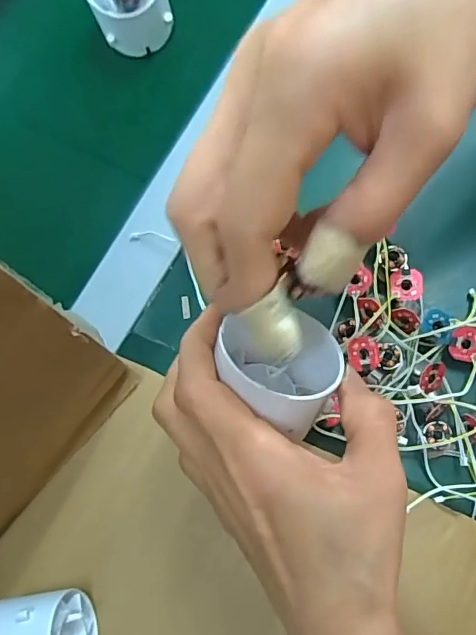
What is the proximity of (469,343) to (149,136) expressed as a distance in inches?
10.24

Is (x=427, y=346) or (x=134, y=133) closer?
(x=427, y=346)

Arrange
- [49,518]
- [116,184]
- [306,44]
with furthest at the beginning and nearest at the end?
[116,184]
[49,518]
[306,44]

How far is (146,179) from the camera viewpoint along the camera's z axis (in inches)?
14.73

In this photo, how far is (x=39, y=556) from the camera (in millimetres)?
264

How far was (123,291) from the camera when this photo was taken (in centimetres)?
33.7

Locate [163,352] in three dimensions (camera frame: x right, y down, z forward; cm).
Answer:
(-4.3, 2.9, 31.4)

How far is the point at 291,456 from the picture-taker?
0.158 meters

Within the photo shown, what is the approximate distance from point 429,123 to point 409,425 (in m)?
0.173

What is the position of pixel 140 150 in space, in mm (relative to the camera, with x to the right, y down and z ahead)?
(-61, -101, 387)

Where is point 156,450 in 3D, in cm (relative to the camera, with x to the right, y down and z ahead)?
(-4.6, 8.1, 27.9)

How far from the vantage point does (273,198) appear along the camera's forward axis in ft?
0.454

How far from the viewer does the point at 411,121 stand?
144mm

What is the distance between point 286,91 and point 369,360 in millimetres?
175

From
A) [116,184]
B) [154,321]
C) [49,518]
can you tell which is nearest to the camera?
[49,518]

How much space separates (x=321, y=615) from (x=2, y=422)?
0.207m

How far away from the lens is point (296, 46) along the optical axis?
135 millimetres

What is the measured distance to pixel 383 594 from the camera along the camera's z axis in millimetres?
144

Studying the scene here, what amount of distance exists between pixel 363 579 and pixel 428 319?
7.04 inches

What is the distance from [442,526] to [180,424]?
162mm

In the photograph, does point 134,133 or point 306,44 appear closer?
point 306,44

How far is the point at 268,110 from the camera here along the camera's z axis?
0.136 metres

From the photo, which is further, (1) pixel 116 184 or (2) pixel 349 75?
(1) pixel 116 184
